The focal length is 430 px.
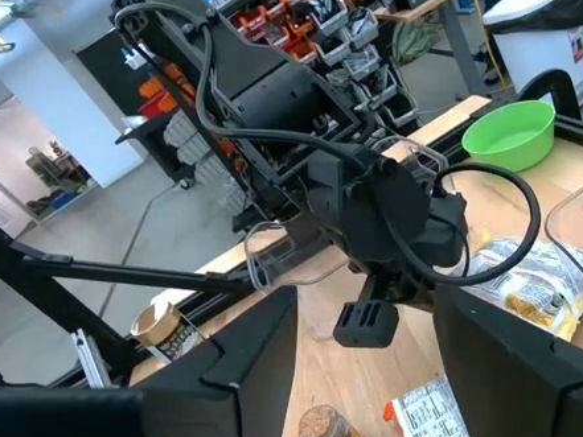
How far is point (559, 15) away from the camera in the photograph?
1.727 meters

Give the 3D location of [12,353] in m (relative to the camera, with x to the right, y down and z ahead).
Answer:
(-2.157, 1.050, 3.443)

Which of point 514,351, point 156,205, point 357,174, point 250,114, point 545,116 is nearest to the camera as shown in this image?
point 514,351

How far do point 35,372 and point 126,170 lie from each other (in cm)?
294.4

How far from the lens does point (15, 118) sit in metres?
4.925

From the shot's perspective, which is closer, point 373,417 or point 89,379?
point 373,417

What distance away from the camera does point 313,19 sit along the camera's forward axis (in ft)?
6.588

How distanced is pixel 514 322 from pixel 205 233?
10.619 ft

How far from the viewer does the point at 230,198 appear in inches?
114.25

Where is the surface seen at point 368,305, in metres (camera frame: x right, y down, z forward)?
(0.063, 0.072, 0.347)

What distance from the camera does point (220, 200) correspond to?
2995mm

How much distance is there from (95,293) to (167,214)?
37.75 inches

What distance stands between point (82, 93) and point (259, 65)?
529.6 centimetres

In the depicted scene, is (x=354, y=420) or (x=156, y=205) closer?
(x=354, y=420)

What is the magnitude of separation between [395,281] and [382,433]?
13.8 cm

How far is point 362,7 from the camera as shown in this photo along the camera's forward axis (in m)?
2.048

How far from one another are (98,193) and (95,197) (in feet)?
0.196

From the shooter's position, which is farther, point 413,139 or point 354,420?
point 413,139

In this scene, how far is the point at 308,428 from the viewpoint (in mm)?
348

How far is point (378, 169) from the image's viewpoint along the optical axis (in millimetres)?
257

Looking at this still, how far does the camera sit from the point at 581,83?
6.326ft

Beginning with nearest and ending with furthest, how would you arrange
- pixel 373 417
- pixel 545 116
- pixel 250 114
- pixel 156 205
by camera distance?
pixel 250 114 < pixel 373 417 < pixel 545 116 < pixel 156 205

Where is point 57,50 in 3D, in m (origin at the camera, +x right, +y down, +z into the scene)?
(-2.382, -1.716, 4.589)
